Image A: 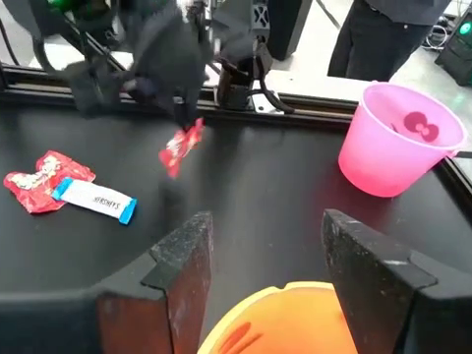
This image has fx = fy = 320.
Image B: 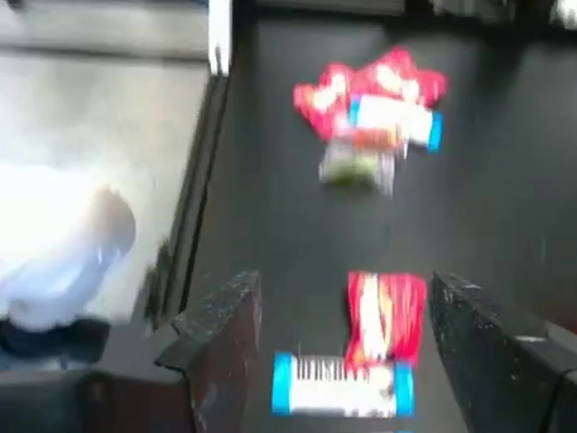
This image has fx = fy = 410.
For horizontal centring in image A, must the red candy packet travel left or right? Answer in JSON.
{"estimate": "right"}
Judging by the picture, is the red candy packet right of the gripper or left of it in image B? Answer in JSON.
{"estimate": "right"}
